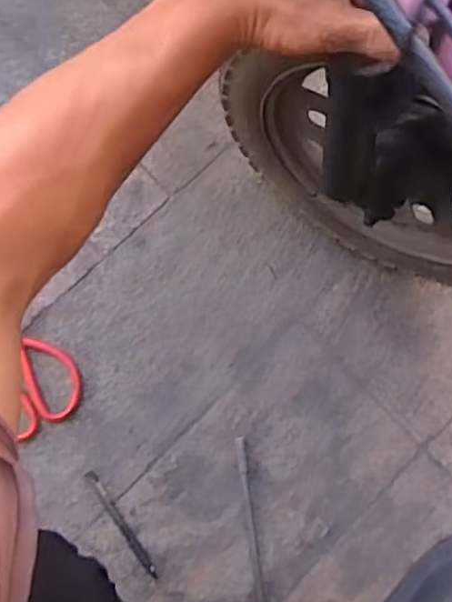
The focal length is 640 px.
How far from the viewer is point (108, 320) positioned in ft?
2.29

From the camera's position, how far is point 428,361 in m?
0.72

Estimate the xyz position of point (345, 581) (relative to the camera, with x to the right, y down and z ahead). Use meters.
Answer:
(0.128, 0.302, 0.695)

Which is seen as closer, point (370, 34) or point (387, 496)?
point (370, 34)

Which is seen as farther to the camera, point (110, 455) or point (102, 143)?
point (110, 455)

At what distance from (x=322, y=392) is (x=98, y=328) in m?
0.26

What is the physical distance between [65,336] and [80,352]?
24mm

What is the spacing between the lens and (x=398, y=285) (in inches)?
28.76

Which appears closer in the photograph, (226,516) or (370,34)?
(370,34)

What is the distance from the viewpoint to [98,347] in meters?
0.70

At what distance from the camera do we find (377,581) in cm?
69.7

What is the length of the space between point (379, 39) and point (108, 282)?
17.46 inches

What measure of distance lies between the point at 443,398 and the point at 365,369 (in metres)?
0.09

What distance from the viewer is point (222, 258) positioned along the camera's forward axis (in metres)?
0.72

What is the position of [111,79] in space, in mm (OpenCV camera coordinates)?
(-59, -114, 328)

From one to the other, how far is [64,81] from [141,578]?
20.95 inches

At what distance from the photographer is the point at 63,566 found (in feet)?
1.26

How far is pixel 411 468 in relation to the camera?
71.5 cm

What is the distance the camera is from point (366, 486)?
27.92 inches

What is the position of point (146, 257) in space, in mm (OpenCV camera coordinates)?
(-87, -48, 708)

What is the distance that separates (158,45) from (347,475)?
524mm
